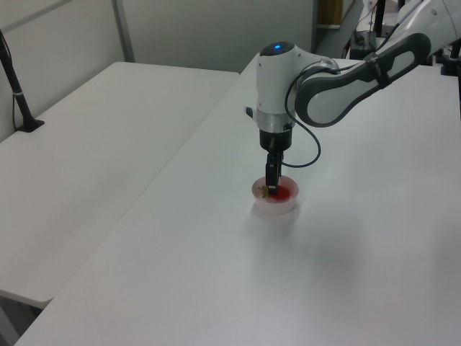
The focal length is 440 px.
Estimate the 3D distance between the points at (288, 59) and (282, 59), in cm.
1.2
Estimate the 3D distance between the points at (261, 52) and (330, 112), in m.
0.20
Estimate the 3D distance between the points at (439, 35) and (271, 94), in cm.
32.1
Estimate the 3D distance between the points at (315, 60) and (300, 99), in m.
0.11
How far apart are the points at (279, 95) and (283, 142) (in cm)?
12.0
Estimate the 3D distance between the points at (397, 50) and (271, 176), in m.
0.37
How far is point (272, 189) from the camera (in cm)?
103.5
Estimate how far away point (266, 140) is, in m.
0.98
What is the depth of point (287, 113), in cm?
92.8
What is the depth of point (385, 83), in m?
0.80
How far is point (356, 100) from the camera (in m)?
0.82
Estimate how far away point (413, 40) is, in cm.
77.0
